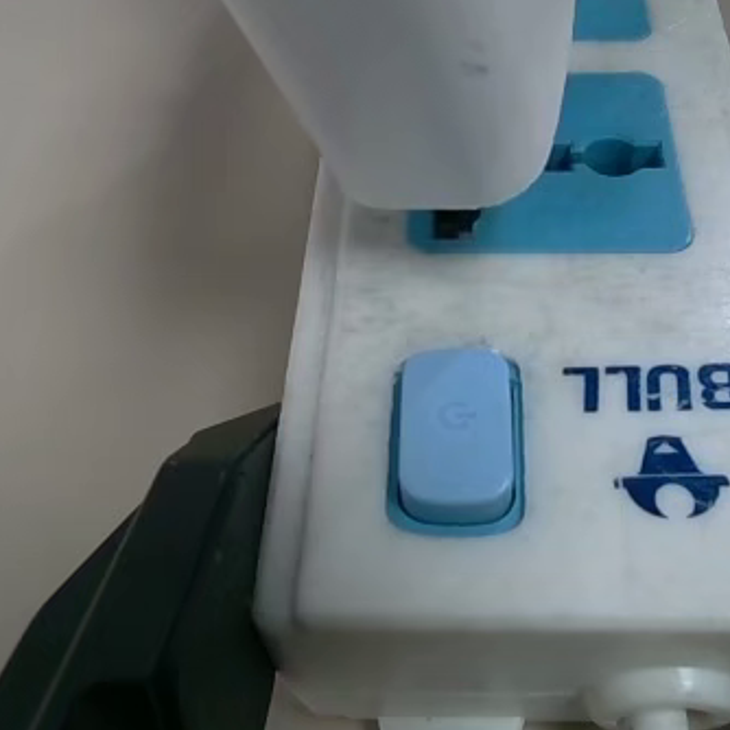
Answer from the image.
How long is the blue switch at column 453, row 436? Measure in m. Roughly is fine. ~0.02m
Give me the depth of the blue switch at column 453, row 436. Measure in m. Roughly is fine. ~0.08m
Does the blue switch at column 453, row 436 have a width larger than 0.028m? Answer yes or no. no
